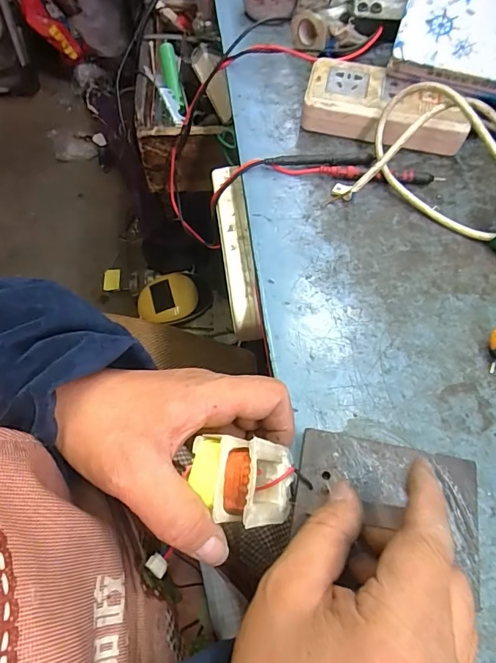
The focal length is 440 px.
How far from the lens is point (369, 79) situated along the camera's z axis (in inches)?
15.89

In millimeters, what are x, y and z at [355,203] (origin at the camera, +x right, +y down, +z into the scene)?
(93, -111, 380)

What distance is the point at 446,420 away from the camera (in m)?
0.29

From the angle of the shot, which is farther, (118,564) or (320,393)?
(320,393)

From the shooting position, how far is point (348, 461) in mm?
268

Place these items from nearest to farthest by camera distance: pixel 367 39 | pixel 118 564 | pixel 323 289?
pixel 118 564, pixel 323 289, pixel 367 39

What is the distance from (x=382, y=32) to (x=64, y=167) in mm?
1432

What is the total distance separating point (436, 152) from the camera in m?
0.41

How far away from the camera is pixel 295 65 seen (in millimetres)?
465

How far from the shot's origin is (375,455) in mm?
270

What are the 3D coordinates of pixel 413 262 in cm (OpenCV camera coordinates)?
(13.3, -5.5, 35.3)

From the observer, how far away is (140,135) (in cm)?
54.6

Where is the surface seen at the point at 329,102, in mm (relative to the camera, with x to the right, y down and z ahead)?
(73, -205, 395)

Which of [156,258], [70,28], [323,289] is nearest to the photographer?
[323,289]

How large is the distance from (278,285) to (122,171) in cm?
132.7

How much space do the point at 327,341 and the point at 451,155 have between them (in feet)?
0.77

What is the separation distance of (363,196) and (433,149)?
8.8cm

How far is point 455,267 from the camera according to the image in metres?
0.35

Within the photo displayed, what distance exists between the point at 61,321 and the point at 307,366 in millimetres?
163

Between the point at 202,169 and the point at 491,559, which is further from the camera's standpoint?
the point at 202,169

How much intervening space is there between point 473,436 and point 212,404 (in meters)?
0.18

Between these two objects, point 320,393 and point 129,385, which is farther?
point 320,393

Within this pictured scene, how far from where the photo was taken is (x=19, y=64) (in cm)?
174.7
